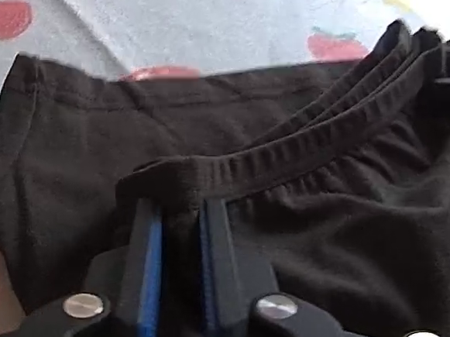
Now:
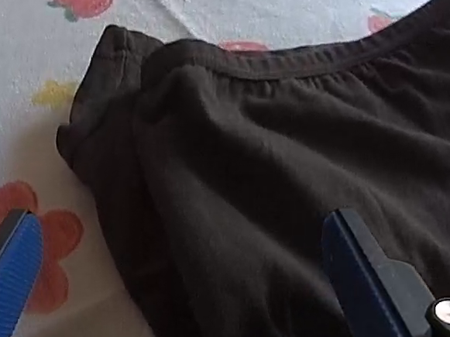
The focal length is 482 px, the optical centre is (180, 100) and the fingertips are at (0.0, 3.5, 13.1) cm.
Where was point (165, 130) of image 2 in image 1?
[80, 175]
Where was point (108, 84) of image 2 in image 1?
[19, 122]
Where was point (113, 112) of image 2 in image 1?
[25, 154]
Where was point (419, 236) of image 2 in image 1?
[362, 279]
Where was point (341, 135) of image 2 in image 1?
[277, 178]
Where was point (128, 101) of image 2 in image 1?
[41, 141]
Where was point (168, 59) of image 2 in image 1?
[83, 92]
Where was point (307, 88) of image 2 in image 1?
[239, 123]
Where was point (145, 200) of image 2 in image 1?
[58, 259]
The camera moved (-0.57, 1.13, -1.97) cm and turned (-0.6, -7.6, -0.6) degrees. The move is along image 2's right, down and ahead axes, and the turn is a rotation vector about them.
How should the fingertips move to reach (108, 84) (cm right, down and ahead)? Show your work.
In image 1: (19, 122)
Lens distortion: small
Corrected for the turn = (19, 122) rotated by (0.6, 7.6, 0.6) degrees = (87, 115)
Shift in y = 115 - 84 = 31 px
Pixels from centre = 115 - 100 = 15 px
Depth = (focal length * move down - pixels from centre * move ahead) / shift = (482 * 1.13 - 15 * (-1.97)) / 31 = (544.66 - (-29.55)) / 31 = 574.21 / 31 = 18.5 cm
Right of the camera = (x - centre x) * depth / focal length = (108 - 180) * 18.5 / 482 = -2.8 cm
Down from the camera = (y - centre y) * depth / focal length = (84 - 100) * 18.5 / 482 = -0.6 cm
From the fingertips = (right, down, depth) - fingertips = (-2.8, -0.6, 18.5) - (0.0, 3.5, 13.1) = (-2.8, -4.1, 5.4) cm
Between the fingers? no
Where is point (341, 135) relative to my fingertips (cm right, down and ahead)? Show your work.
In image 1: (277, 178)
Lens distortion: small
Corrected for the turn = (277, 178) rotated by (0.6, 7.6, 0.6) degrees = (345, 177)
Shift in y = 177 - 135 = 42 px
Pixels from centre = 177 - 100 = 77 px
Depth = (focal length * move down - pixels from centre * move ahead) / shift = (482 * 1.13 - 77 * (-1.97)) / 42 = (544.66 - (-151.69)) / 42 = 696.35 / 42 = 16.6 cm
Right of the camera: about 5.8 cm
Down from the camera: about 1.2 cm
From the fingertips = (right, down, depth) - fingertips = (5.8, 1.2, 16.6) - (0.0, 3.5, 13.1) = (5.8, -2.3, 3.5) cm
Between the fingers? no
